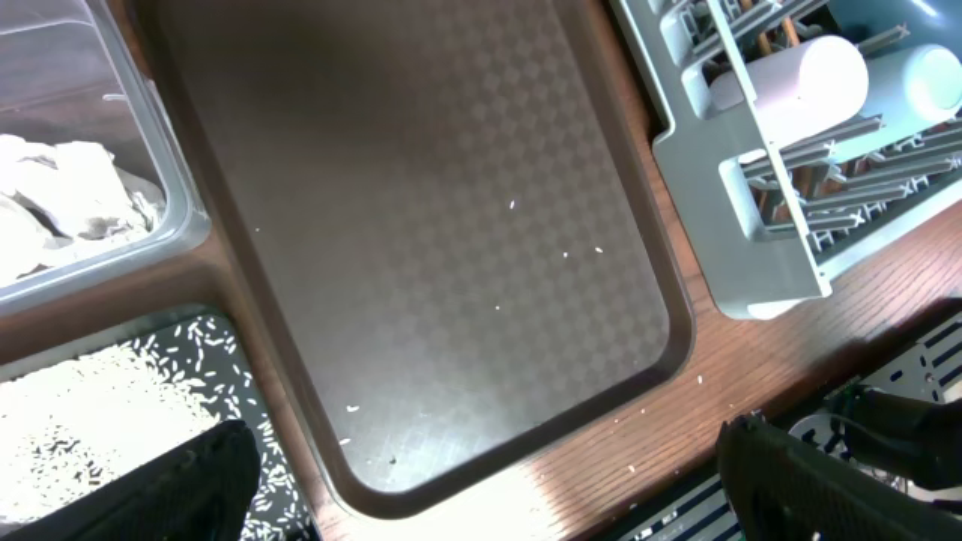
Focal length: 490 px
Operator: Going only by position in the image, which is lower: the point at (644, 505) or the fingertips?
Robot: The point at (644, 505)
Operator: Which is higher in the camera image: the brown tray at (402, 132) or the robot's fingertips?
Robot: The brown tray at (402, 132)
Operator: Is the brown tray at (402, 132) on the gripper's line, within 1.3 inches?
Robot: No
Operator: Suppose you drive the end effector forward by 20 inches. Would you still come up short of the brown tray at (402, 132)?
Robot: No
